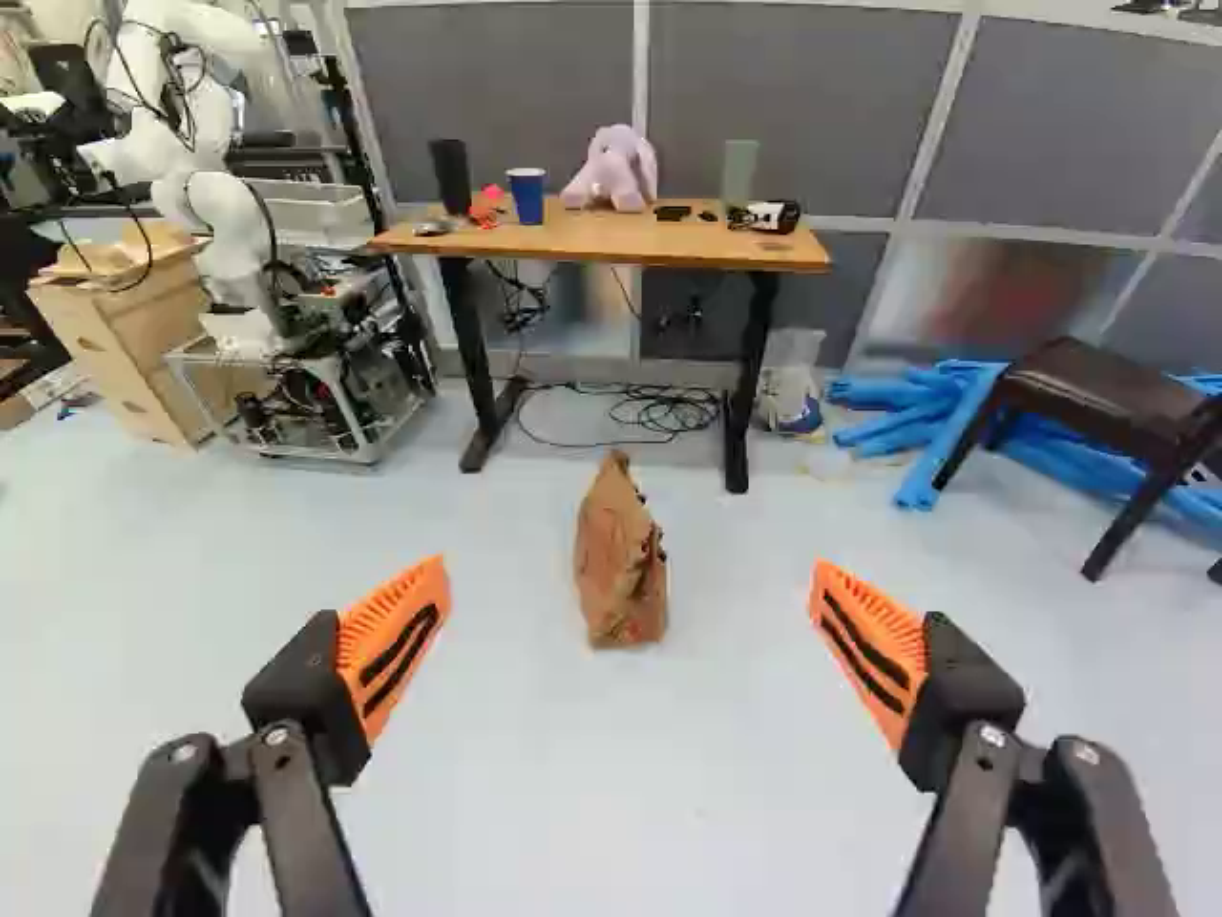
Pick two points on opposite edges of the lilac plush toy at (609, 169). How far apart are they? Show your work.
True size ≈ 22.7 cm
Edge pixels: (608, 201), (612, 124)
Size in the image = sqrt((612 - 608)^2 + (201 - 124)^2) = 77 px
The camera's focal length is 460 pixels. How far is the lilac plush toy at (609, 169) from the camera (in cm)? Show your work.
Depth = focal length * true size / size in the image = 460 * 22.7 / 77 = 135.6 cm
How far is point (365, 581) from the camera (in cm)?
120.9
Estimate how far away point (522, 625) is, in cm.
111.3
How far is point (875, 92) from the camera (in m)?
1.273
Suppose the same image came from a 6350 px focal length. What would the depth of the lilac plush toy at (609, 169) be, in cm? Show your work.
Depth = focal length * true size / size in the image = 6350 * 22.7 / 77 = 1872.0 cm
